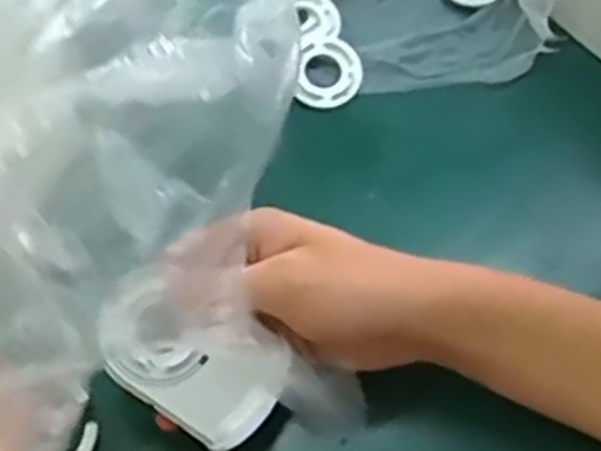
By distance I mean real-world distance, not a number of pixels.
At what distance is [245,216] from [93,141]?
84mm

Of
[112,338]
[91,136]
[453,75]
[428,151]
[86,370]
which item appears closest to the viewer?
[86,370]

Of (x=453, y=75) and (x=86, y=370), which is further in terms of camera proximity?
(x=453, y=75)

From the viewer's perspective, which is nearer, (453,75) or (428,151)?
(453,75)

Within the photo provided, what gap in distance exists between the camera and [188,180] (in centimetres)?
34.9

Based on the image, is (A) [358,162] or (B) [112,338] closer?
(B) [112,338]

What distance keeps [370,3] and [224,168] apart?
224 mm

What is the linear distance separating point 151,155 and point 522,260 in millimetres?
331

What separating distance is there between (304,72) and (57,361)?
270 mm

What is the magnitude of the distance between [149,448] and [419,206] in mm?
286

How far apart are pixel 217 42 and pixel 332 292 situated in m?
0.134

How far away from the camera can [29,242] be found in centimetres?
30.5

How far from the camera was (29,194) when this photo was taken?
32.4 centimetres

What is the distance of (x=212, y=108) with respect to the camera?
1.165 feet

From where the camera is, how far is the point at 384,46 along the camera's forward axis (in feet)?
1.673

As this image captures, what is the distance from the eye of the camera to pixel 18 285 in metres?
0.288

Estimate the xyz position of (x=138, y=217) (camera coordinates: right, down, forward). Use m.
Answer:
(-0.064, -0.003, 0.337)

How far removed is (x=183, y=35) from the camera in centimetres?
42.3

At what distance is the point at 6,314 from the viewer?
0.275 meters

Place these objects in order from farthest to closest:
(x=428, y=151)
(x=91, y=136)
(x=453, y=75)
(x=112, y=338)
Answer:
1. (x=428, y=151)
2. (x=453, y=75)
3. (x=112, y=338)
4. (x=91, y=136)

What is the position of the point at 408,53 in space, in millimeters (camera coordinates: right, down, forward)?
(63, -100, 507)

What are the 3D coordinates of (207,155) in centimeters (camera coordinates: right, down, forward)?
(-3.8, -2.9, 35.4)

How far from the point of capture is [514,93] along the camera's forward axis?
546mm
